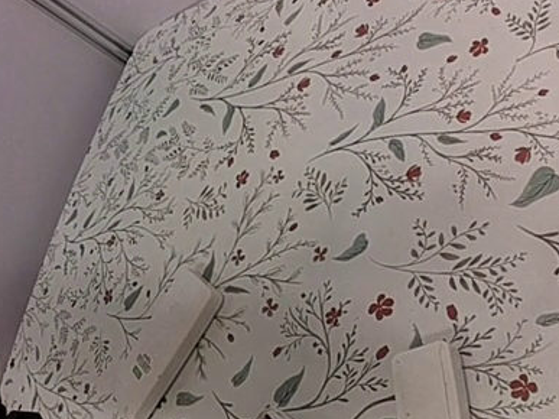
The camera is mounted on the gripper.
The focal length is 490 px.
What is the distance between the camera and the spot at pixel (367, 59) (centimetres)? around 40.6 cm
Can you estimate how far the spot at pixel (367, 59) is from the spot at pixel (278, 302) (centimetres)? around 21.6 cm
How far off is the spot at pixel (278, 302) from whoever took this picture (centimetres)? around 35.9 cm
